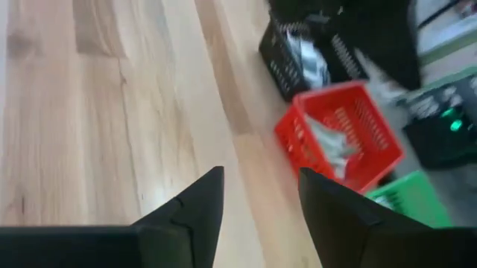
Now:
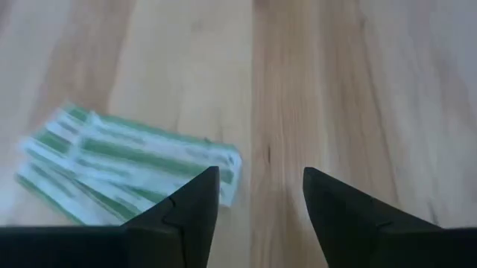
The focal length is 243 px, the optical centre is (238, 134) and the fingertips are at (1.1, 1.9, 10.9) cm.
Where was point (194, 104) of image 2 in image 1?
out of view
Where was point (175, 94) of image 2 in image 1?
out of view
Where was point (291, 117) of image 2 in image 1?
[50, 167]
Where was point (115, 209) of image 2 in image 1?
out of view
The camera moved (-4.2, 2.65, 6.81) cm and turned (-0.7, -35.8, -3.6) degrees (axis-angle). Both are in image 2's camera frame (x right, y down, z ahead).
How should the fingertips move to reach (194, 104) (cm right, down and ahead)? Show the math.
In image 1: out of view, so can't triangulate
Depth by eye ≈ 15.4 cm
Right of the camera = (x - centre x) * depth / focal length = (194 - 238) * 15.4 / 243 = -2.8 cm
Down from the camera = (y - centre y) * depth / focal length = (104 - 134) * 15.4 / 243 = -1.9 cm
Offset = (right, down, depth) - fingertips = (-2.8, -1.9, 15.4) - (1.1, 1.9, 10.9) = (-3.9, -3.8, 4.5) cm
Between the fingers? no
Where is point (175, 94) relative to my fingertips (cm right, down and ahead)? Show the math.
In image 1: out of view, so can't triangulate
Depth by eye ≈ 15.7 cm
Right of the camera = (x - centre x) * depth / focal length = (175 - 238) * 15.7 / 243 = -4.1 cm
Down from the camera = (y - centre y) * depth / focal length = (94 - 134) * 15.7 / 243 = -2.6 cm
Offset = (right, down, depth) - fingertips = (-4.1, -2.6, 15.7) - (1.1, 1.9, 10.9) = (-5.2, -4.5, 4.8) cm
Between the fingers? no
